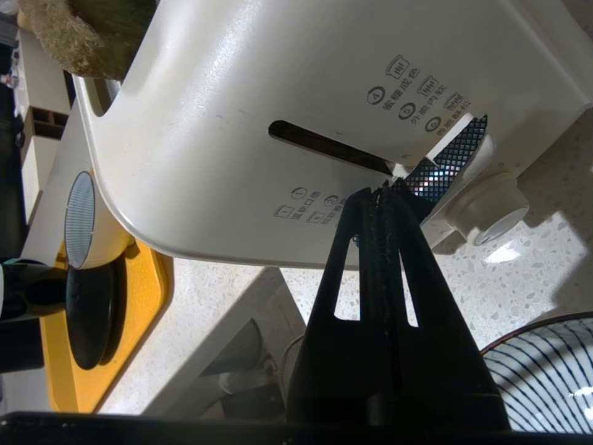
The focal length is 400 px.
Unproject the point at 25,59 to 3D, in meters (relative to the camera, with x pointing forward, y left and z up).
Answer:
(2.245, 1.416, 0.858)

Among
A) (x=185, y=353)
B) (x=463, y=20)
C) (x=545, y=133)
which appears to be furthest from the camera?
(x=185, y=353)

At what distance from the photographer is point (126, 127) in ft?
0.368

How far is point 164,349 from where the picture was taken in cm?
43.4

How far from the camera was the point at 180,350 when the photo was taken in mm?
411

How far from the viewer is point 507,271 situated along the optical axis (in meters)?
0.187

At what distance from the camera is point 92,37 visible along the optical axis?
12.7 centimetres

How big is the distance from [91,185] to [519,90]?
45.0 cm

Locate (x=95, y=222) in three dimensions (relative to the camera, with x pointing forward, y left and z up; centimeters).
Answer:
(44.7, 21.2, 0.0)

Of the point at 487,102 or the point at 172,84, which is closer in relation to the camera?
the point at 172,84

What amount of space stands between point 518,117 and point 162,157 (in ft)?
0.386

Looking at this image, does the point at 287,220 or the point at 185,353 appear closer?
the point at 287,220

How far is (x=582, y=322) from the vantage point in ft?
0.457

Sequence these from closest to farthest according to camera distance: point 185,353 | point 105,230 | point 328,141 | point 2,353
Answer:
point 328,141
point 185,353
point 105,230
point 2,353

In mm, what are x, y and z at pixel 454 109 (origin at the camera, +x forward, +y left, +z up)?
(119, -49, 35)

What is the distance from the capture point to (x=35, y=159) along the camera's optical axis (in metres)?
1.977

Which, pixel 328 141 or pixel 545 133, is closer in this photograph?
pixel 328 141

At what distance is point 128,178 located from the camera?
116 millimetres

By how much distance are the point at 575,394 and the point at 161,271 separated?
0.382 meters

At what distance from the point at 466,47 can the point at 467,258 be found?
12.8 centimetres

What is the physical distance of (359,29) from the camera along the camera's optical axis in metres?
0.087

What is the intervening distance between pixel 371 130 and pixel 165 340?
0.389m

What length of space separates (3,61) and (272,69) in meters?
2.928
